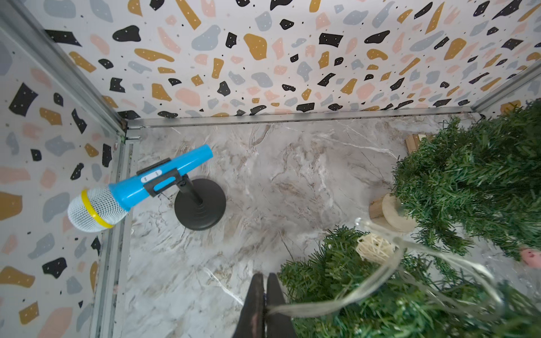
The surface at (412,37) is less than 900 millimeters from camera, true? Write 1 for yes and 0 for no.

1

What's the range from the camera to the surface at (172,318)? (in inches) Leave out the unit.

14.5

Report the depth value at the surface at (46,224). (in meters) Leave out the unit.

0.338

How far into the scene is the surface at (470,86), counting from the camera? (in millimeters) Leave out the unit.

597

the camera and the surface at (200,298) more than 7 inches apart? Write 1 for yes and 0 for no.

1

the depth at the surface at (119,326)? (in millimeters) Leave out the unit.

354

